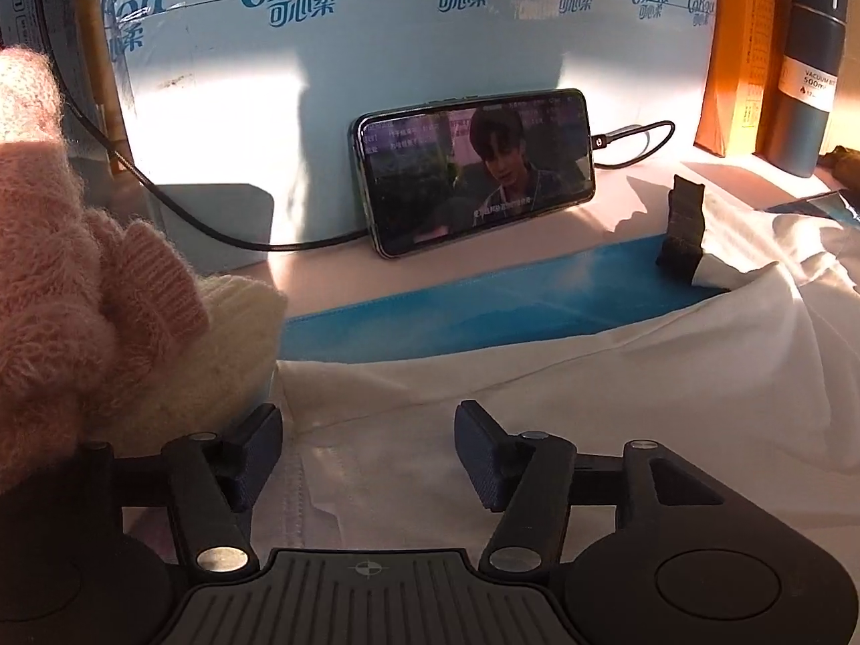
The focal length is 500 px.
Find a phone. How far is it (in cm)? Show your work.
Location: (449, 170)
Edges: (464, 98), (486, 229)
Span in pixels = √((486 - 464)² + (229 - 98)²) = 133 px
Physical span ≈ 7.5 cm
Depth = focal length · physical span / span in pixels = 500 · 7.5 / 133 = 28.2 cm
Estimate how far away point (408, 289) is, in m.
0.242
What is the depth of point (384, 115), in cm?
24.1
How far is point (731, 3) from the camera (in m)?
0.308
